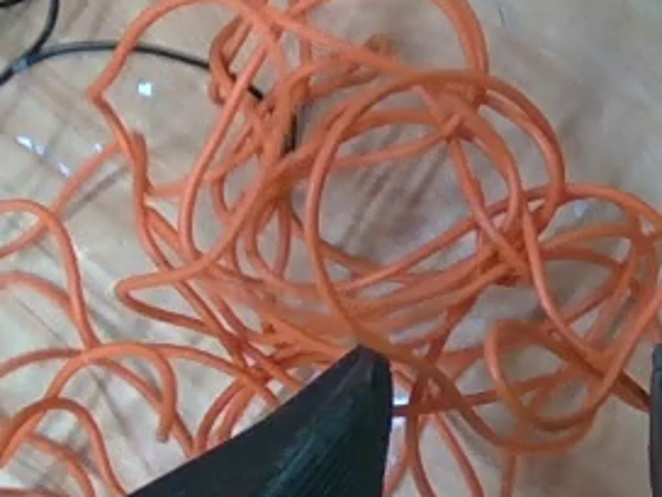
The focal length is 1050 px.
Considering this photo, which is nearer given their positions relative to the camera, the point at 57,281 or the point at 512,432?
the point at 512,432

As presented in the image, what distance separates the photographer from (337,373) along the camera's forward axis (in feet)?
0.44

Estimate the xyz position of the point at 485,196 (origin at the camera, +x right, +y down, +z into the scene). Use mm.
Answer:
(27, -9, 179)

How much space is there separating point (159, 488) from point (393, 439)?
0.284 feet

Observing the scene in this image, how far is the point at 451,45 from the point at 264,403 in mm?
71

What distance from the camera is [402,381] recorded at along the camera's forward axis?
0.18 metres

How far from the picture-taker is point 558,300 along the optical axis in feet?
0.56

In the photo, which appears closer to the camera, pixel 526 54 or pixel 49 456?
pixel 526 54

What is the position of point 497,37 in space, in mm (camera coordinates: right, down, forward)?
(29, -37, 180)

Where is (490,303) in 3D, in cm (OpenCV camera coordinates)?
(2.7, 0.9, 17.4)

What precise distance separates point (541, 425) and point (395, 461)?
0.090 feet

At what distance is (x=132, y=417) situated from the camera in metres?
0.20

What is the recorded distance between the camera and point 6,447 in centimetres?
20.8

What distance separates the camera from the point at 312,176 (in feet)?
0.57

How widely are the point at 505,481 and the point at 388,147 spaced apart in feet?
0.20

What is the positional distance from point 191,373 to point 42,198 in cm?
4.5

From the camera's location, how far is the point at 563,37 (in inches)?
6.91

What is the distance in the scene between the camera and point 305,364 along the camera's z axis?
0.19 metres

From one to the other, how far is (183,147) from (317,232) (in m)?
0.03

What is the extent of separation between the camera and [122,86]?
8.14 inches
